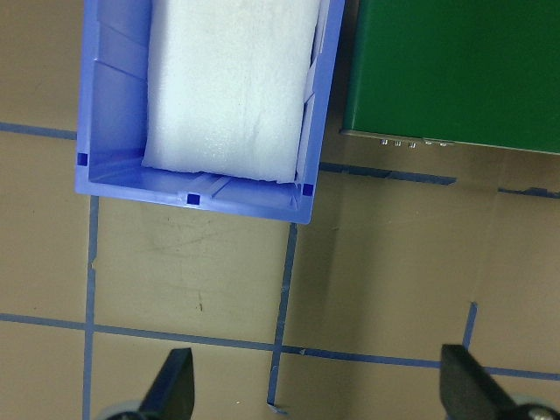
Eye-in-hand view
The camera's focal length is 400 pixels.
- Is the blue plastic bin at (114, 92) leftwards compared to the claw? Return a boolean.
- True
- On the wrist camera, does the arm need to shift up or down to be pointed dead at the white foam sheet at (228, 67)?
- Up.
- Along the tool's pointing axis, how far past the tip is the blue plastic bin at (114, 92)? Roughly is fine.
- Approximately 21 cm.
- Along the approach direction, how far is the white foam sheet at (228, 67) past the fingertips? Roughly is fine.
- Approximately 28 cm.
- In which direction and by how much should the end effector translate sideways to align with the white foam sheet at (228, 67)? Roughly is fine.
- Left: 7 cm.
- Vertically, in the gripper's view, how far is the blue plastic bin at (114, 92) from the jaws' center line? Roughly is fine.
- Up: 14 cm.
